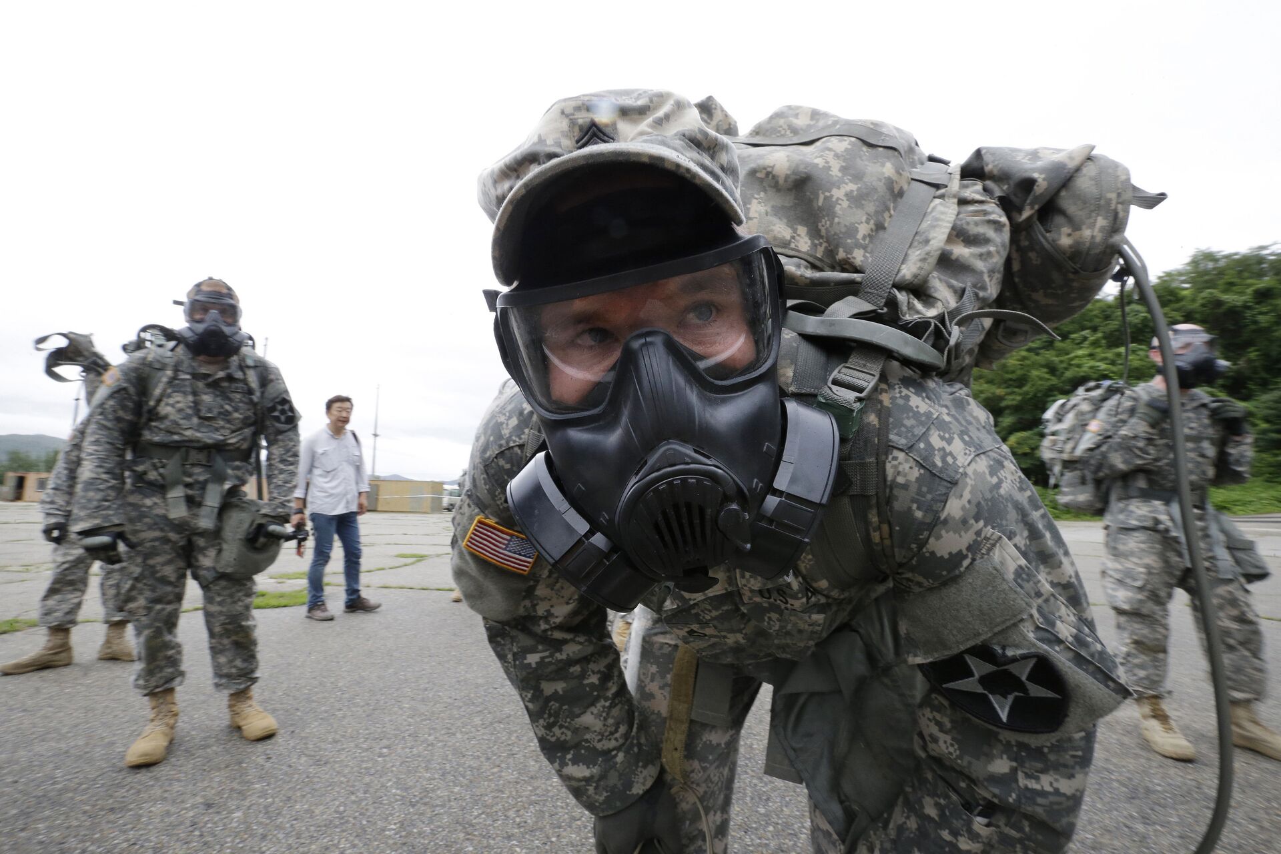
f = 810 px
distance from the black gas mask at <662, 424> to the gas mask eye lens at <630, 309>? About 4.0 in.
Tell me the distance from the viewpoint to the surface at <1031, 239>. About 29.5 in.
How much farther than the gas mask eye lens at <630, 309> is the surface at <586, 634> from the camera? About 7.2 in.
Is the distance from the camera to the surface at <574, 263> smaller than the distance from the camera to the surface at <800, 682>? Yes.
What's the depth of the black gas mask at <662, 424> in this frame? About 21.4 in.
